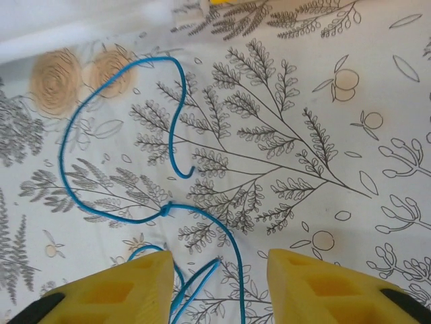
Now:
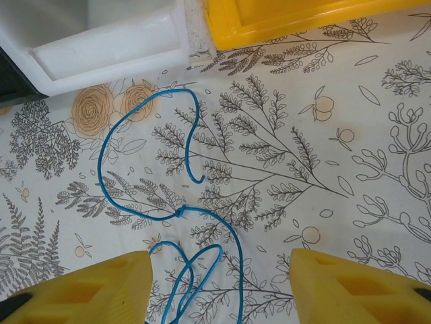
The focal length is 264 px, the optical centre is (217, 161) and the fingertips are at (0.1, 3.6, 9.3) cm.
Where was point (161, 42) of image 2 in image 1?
out of view
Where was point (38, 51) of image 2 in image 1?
out of view
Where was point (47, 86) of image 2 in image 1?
out of view
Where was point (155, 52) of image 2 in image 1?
[127, 5]
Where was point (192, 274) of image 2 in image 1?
[182, 281]
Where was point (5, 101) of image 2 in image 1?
out of view
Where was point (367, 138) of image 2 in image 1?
[399, 124]
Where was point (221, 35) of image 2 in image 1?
out of view
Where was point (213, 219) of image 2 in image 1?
[206, 219]
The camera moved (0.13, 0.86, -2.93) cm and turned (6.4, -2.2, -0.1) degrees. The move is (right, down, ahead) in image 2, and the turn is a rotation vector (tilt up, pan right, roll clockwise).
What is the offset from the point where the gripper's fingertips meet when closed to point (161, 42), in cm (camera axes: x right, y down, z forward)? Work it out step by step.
In image 1: out of view, so can't triangulate
Depth by eye: about 13.5 cm
Right of the camera = (x - centre x) * depth / focal length = (161 - 217) * 13.5 / 264 = -2.9 cm
Down from the camera = (y - centre y) * depth / focal length = (42 - 161) * 13.5 / 264 = -6.1 cm
Offset = (right, down, depth) - fingertips = (-2.9, -6.1, 13.5) - (0.1, 3.6, 9.3) = (-3.0, -9.7, 4.2) cm
Between the fingers? no
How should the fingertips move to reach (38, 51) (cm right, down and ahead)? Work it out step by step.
In image 1: out of view, so can't triangulate
Depth by eye: about 15.2 cm
Right of the camera: about -10.5 cm
Down from the camera: about -6.4 cm
Offset = (right, down, depth) - fingertips = (-10.5, -6.4, 15.2) - (0.1, 3.6, 9.3) = (-10.6, -10.0, 5.9) cm
Between the fingers? no
